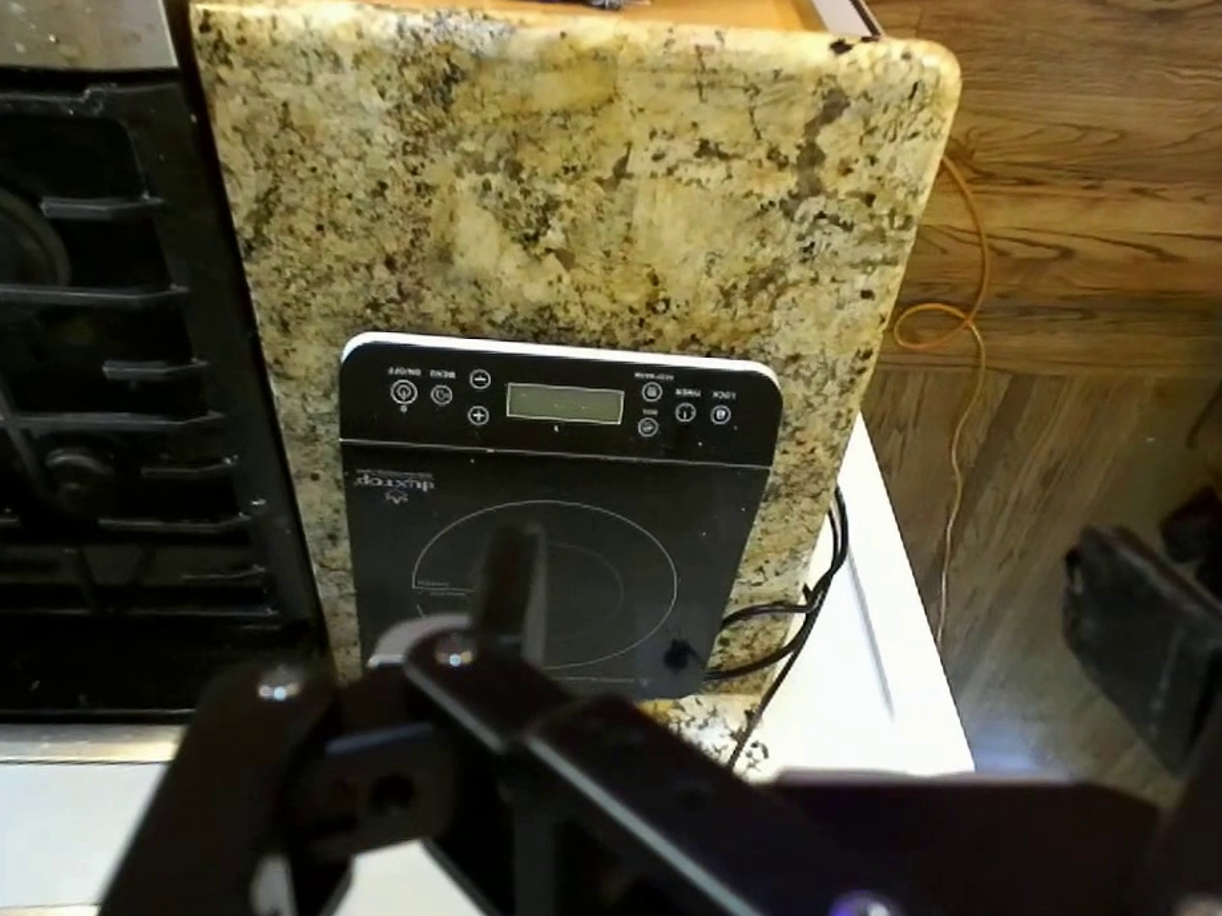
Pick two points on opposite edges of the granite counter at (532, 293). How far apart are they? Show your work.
Real size ≈ 43.8 cm
Edges: (262, 338), (917, 229)
Size in the image = √((917 - 262)² + (338 - 229)²) = 664 px
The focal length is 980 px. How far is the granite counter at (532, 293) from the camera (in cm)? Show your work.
Depth = focal length · real size / size in the image = 980 · 43.8 / 664 = 64.6 cm
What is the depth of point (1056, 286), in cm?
183.0
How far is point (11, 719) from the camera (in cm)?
76.3
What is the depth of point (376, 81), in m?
0.544
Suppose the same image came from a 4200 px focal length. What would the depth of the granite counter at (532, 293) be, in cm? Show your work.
Depth = focal length · real size / size in the image = 4200 · 43.8 / 664 = 277.0 cm
